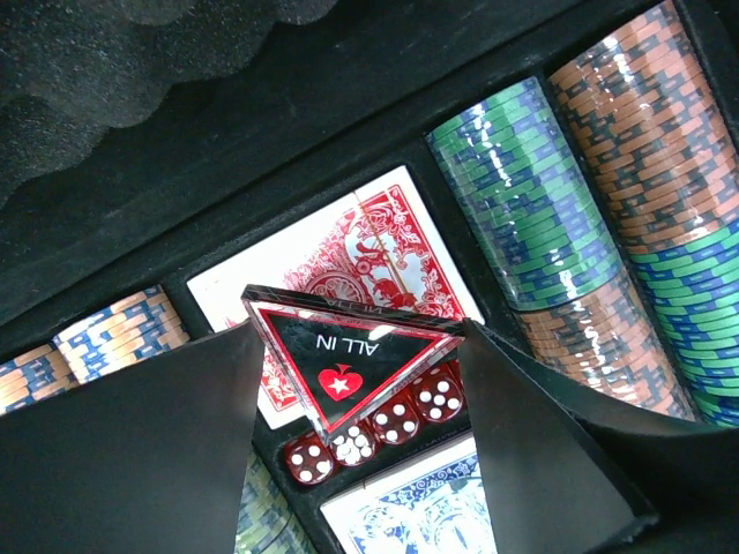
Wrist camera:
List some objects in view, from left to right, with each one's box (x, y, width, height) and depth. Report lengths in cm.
1. red dice: [285, 432, 51, 53]; 17.4 cm
2. blue playing card deck: [321, 433, 176, 121]; 17.3 cm
3. red dice: [330, 420, 50, 46]; 17.2 cm
4. red dice: [372, 389, 49, 55]; 17.1 cm
5. red dice: [410, 365, 54, 57]; 16.9 cm
6. green poker chip: [430, 77, 114, 63]; 13.4 cm
7. green poker chip: [447, 138, 125, 43]; 13.7 cm
8. green poker chip: [494, 203, 106, 49]; 14.3 cm
9. green poker chip: [516, 253, 104, 48]; 14.6 cm
10. green poker chip: [629, 227, 104, 36]; 13.7 cm
11. green poker chip: [636, 257, 103, 37]; 13.8 cm
12. green poker chip: [636, 233, 103, 44]; 14.3 cm
13. green poker chip: [654, 292, 85, 31]; 14.1 cm
14. green poker chip: [660, 314, 79, 24]; 14.5 cm
15. green poker chip: [662, 324, 77, 18]; 14.3 cm
16. green poker chip: [672, 336, 67, 16]; 14.3 cm
17. green poker chip: [680, 360, 59, 19]; 14.7 cm
18. green poker chip: [685, 372, 54, 16]; 14.7 cm
19. green poker chip: [689, 382, 50, 16]; 15.2 cm

